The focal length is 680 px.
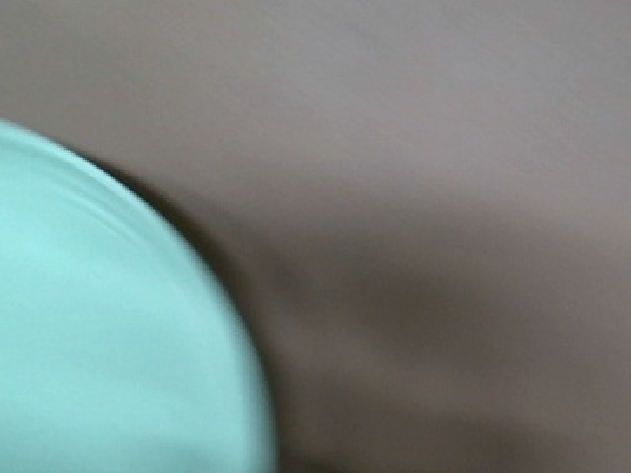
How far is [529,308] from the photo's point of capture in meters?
0.216

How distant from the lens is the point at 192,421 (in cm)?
23.3

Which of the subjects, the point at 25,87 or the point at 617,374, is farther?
the point at 25,87

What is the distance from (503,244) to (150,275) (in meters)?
0.116

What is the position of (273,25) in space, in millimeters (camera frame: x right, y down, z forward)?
(-12, -65, 220)

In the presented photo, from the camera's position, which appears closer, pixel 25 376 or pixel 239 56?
pixel 239 56

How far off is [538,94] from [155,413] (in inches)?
6.53

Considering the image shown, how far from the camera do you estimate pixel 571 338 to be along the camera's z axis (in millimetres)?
215

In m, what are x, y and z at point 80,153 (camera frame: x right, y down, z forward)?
(-0.076, -0.026, 0.235)

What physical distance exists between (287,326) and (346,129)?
0.068 metres

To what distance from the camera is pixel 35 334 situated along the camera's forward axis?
0.241m

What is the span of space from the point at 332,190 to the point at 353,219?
0.012 m

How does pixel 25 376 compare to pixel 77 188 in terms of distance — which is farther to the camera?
pixel 25 376

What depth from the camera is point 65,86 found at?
234 mm

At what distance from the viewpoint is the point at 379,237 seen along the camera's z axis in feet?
0.728

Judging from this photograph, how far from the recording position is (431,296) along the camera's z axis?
22.1 cm

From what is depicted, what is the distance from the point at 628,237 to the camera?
0.208 meters

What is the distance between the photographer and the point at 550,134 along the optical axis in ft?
0.687

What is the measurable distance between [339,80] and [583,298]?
0.106 metres

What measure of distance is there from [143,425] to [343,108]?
0.128 metres

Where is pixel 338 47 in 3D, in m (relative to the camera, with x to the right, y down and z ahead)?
(0.008, -0.058, 0.218)
